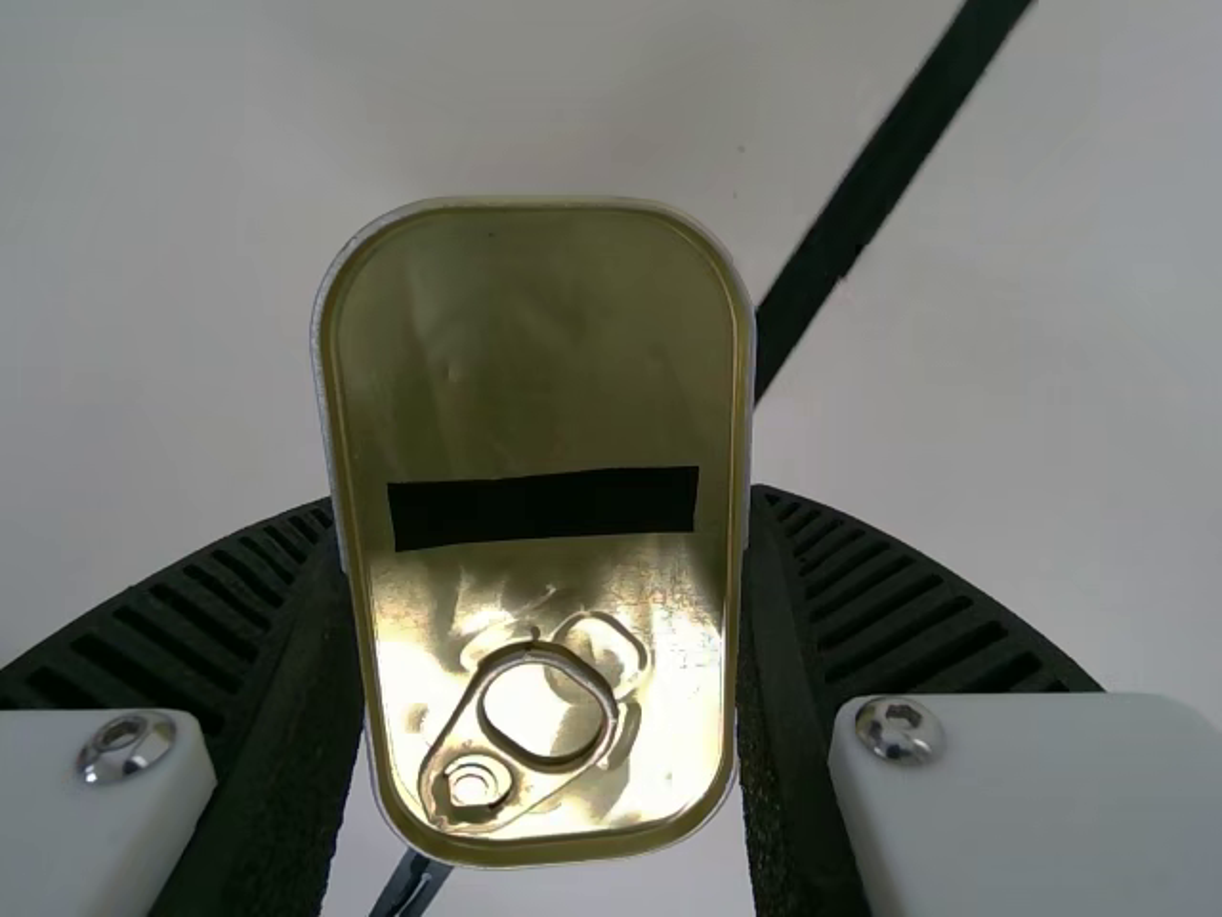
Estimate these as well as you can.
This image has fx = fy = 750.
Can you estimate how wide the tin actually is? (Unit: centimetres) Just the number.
5.5
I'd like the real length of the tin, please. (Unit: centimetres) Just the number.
9.3
